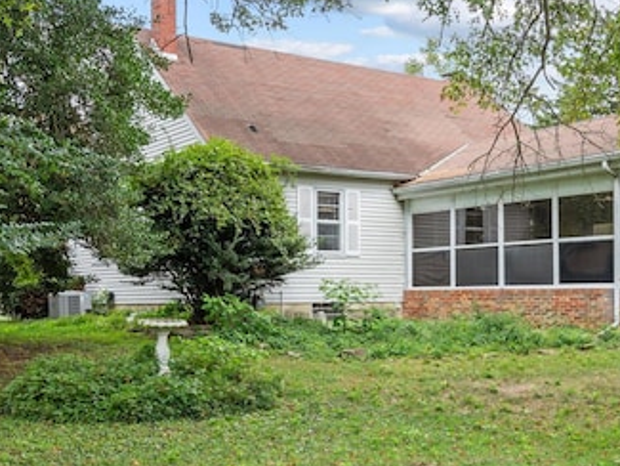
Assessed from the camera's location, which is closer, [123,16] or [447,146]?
[123,16]

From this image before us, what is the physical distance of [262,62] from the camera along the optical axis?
20739 mm

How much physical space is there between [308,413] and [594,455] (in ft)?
8.81

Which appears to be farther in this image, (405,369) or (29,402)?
(405,369)

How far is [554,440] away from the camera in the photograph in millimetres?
6858

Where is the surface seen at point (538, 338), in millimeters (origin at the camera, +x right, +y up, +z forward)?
(3359, -1549, 13318)

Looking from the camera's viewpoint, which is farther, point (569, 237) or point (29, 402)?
point (569, 237)

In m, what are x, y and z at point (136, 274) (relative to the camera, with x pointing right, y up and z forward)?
(-2.68, -0.63, 14.17)

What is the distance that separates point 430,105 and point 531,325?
842 centimetres

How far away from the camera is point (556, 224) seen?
52.3 feet

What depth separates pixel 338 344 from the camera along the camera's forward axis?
13.5 meters

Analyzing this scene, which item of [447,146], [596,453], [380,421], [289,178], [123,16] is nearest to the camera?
[596,453]

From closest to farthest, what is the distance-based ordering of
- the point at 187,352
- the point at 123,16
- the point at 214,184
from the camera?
the point at 187,352 → the point at 123,16 → the point at 214,184

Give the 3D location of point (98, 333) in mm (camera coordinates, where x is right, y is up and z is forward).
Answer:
(-3601, -1700, 15657)

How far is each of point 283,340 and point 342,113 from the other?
26.9 feet

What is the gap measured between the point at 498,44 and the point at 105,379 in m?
4.90

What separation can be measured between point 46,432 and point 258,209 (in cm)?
721

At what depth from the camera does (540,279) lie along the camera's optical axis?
1612cm

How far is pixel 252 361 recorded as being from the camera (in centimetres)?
921

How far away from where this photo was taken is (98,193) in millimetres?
10459

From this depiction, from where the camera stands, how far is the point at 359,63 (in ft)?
75.8

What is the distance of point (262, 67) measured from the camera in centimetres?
2054

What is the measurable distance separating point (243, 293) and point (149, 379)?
275 inches
